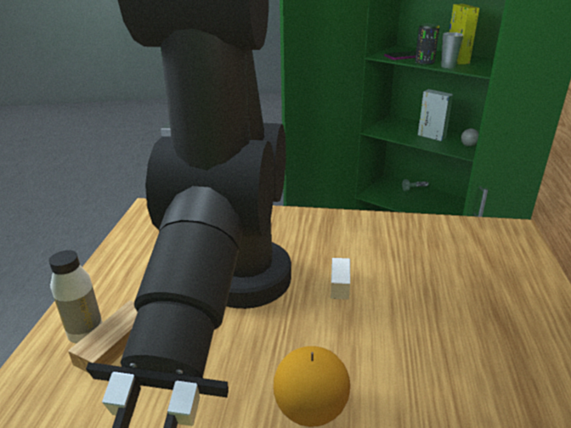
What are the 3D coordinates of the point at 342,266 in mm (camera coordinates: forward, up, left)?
(685, -74, -80)

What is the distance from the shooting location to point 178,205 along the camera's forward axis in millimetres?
441

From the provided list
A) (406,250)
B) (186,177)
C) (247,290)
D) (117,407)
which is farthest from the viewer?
(406,250)

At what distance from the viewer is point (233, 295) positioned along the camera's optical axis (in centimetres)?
64.1

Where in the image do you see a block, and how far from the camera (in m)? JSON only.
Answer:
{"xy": [340, 278], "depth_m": 0.661}

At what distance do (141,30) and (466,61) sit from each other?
146.8cm

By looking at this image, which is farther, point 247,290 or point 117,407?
point 247,290

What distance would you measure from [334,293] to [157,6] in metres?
0.421

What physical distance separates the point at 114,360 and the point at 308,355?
0.243 meters

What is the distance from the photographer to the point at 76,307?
58.2cm

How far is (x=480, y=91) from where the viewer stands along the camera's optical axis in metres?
1.772

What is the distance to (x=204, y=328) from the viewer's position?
38.7cm

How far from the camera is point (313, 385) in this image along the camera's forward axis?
0.465 meters

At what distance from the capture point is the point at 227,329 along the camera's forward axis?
2.047ft

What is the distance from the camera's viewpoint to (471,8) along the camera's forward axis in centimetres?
154.3

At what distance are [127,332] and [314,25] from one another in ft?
3.902

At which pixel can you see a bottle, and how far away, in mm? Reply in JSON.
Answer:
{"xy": [74, 295], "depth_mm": 574}

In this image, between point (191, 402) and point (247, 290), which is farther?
point (247, 290)

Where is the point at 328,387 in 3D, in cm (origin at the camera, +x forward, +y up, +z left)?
(46.7, -16.6, -4.1)
